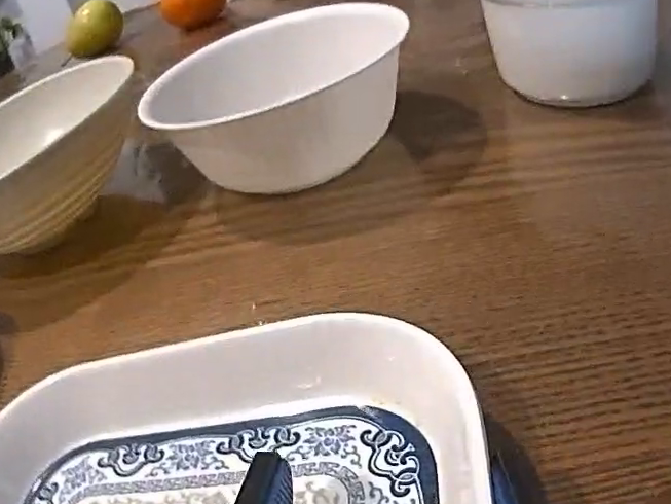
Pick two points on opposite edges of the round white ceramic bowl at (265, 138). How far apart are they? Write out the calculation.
Physical size ≈ 8.4 cm
Opposite edges: (172, 142), (397, 67)
Apparent size = sqrt((397 - 172)^2 + (142 - 67)^2) = 237 px
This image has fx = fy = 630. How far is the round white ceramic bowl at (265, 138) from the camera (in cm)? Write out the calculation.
Distance from the camera = focal length * physical size / apparent size = 630 * 8.4 / 237 = 22.3 cm
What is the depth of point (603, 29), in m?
0.213
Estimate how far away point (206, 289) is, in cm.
21.1
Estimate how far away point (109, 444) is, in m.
0.165
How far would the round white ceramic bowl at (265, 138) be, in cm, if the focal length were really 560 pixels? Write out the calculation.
Distance from the camera = focal length * physical size / apparent size = 560 * 8.4 / 237 = 19.8 cm
